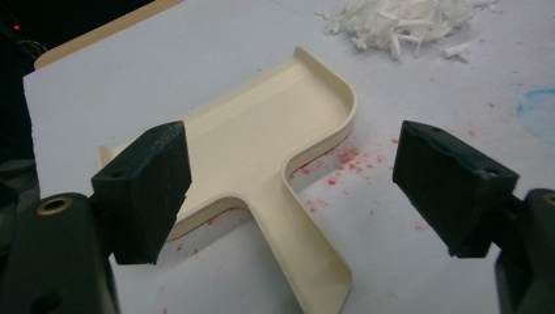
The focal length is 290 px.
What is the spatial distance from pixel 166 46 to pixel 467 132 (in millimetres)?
293

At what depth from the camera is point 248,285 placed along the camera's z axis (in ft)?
0.481

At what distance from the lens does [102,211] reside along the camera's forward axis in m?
0.071

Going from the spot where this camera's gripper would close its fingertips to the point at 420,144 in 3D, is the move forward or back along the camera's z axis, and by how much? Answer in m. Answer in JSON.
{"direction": "back", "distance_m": 0.018}

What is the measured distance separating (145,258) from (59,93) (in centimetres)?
30.1

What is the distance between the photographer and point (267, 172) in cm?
18.5

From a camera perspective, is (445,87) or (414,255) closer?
(414,255)

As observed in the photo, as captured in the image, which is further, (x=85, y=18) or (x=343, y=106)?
(x=85, y=18)

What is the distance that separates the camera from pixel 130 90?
27.0 cm

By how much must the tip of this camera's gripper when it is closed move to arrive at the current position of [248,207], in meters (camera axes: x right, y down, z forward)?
(-0.022, 0.034, 0.061)

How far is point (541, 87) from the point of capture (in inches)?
7.35

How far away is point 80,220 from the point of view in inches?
2.52

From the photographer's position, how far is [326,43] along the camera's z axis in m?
0.258

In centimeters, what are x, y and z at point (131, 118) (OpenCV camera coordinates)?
(-12.7, -3.4, 24.5)

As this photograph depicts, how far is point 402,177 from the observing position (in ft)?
0.328

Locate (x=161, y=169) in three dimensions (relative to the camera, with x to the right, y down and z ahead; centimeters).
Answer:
(-3.4, 0.4, 8.3)

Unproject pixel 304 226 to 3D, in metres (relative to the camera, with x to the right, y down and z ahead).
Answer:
(0.015, 0.039, 0.159)

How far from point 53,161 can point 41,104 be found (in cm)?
9.6

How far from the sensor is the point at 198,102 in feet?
0.791

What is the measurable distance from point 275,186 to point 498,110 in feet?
0.497

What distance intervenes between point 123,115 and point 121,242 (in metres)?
0.208

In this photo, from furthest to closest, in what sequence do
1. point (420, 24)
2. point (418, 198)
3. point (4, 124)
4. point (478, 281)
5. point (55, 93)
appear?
point (4, 124)
point (55, 93)
point (420, 24)
point (478, 281)
point (418, 198)

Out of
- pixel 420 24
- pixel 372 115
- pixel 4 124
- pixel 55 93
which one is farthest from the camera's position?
pixel 4 124

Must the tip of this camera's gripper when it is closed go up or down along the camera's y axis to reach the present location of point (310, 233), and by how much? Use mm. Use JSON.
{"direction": "down", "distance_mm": 47}

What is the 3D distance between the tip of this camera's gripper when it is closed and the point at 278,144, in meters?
0.089

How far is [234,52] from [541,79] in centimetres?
24.1

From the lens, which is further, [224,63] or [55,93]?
[55,93]
